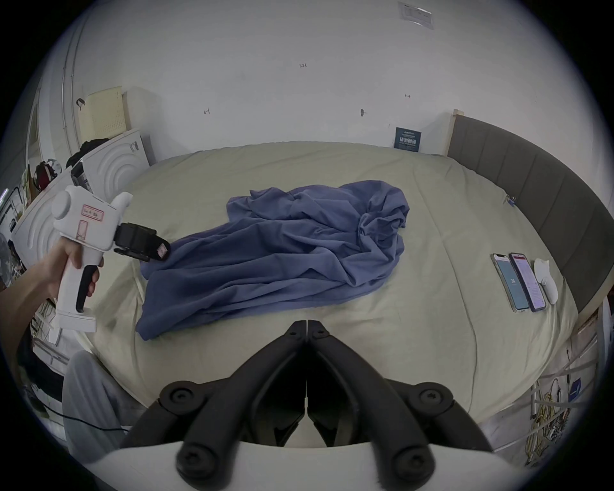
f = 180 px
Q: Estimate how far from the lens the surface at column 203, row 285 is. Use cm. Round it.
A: approximately 23 cm
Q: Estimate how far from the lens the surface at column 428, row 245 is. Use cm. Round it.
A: approximately 29 cm
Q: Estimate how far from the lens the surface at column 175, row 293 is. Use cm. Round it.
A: approximately 22 cm
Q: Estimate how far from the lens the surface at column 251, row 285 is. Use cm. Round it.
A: approximately 22 cm
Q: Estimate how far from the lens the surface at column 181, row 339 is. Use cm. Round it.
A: approximately 18 cm
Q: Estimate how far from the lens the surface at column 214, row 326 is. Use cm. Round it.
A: approximately 20 cm
